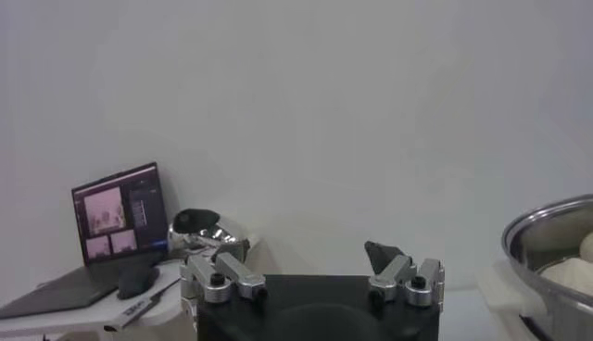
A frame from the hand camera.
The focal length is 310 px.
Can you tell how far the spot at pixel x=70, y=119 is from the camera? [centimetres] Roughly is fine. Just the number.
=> 98
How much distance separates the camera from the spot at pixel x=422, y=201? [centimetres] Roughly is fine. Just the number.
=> 66
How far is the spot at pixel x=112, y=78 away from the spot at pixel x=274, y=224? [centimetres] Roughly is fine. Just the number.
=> 65
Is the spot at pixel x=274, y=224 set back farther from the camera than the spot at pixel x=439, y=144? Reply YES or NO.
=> YES
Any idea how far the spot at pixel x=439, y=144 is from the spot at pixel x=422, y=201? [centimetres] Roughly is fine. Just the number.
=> 13
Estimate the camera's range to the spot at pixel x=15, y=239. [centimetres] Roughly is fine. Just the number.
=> 115
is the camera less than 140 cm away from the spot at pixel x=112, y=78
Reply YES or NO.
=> YES
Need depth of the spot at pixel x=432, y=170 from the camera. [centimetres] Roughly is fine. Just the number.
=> 64
